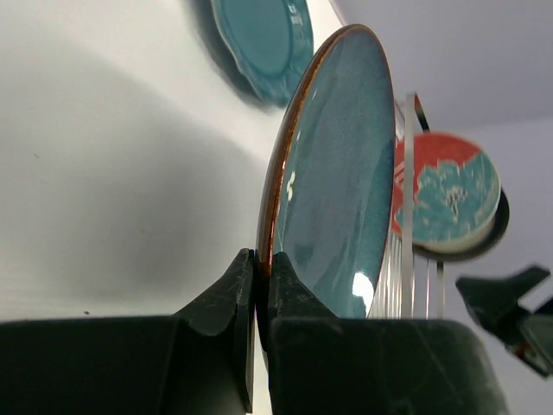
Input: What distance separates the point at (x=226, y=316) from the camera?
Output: Approx. 3.0 inches.
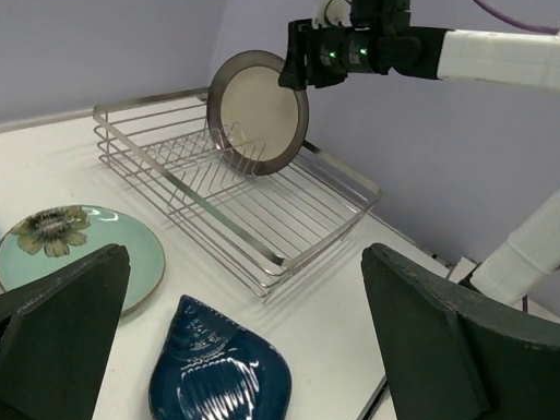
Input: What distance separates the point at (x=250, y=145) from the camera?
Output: Approx. 31.5 inches.
